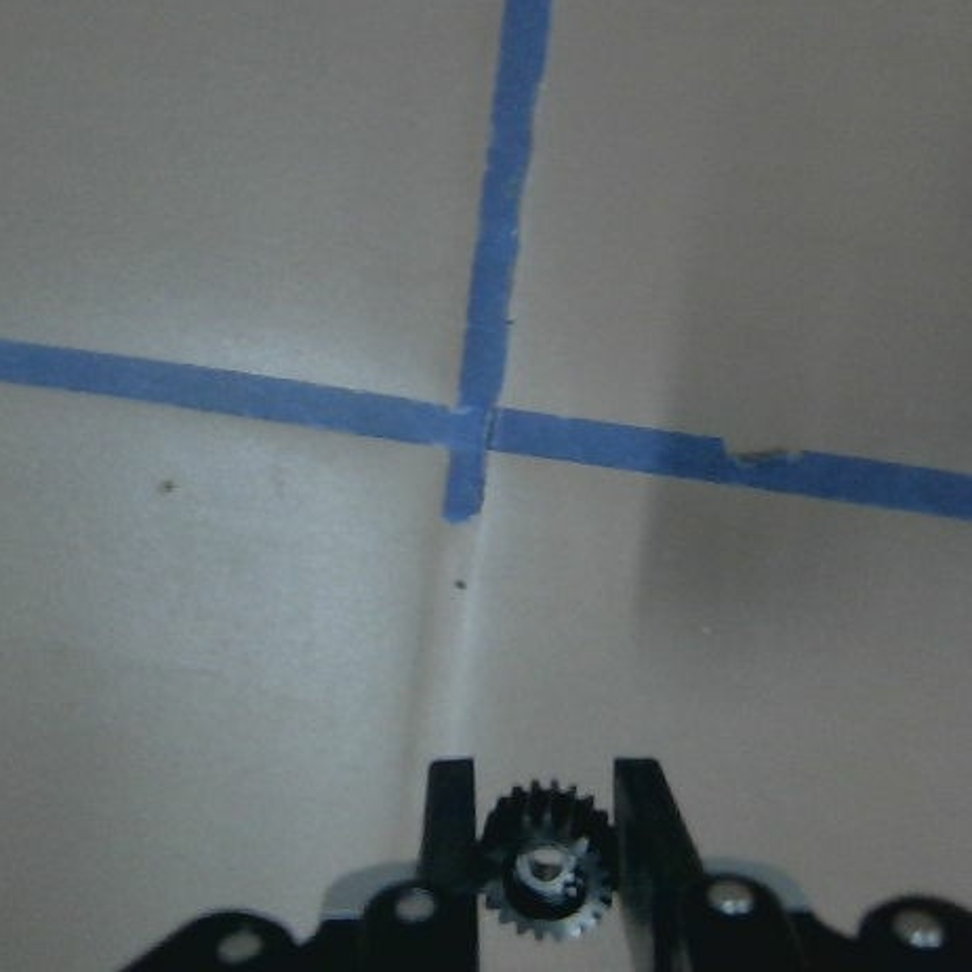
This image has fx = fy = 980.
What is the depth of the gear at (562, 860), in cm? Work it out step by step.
Actual size ≈ 1.6 cm
Edge pixels: (487, 860), (609, 860)
Apparent size = 609 - 487 = 122 px
Depth = focal length * actual size / apparent size = 980 * 1.6 / 122 = 12.9 cm
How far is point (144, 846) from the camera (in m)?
0.249
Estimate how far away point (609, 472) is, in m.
0.218
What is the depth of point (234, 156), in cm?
21.6
